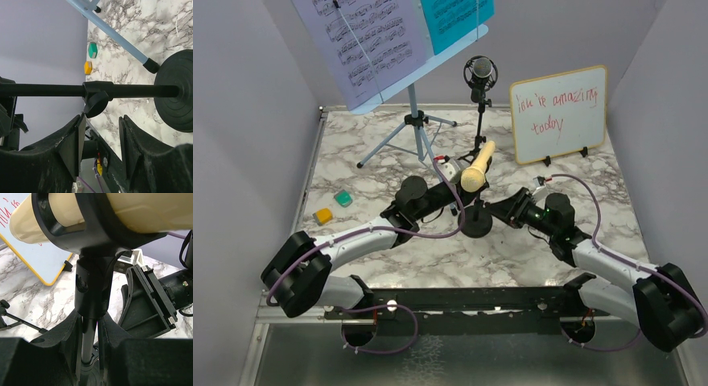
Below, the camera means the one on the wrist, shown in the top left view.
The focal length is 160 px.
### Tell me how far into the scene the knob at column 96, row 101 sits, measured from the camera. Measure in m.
0.145 meters

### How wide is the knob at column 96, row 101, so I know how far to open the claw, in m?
0.017 meters

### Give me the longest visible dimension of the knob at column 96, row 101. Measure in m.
0.027 meters

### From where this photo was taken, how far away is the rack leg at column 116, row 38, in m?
0.260 meters

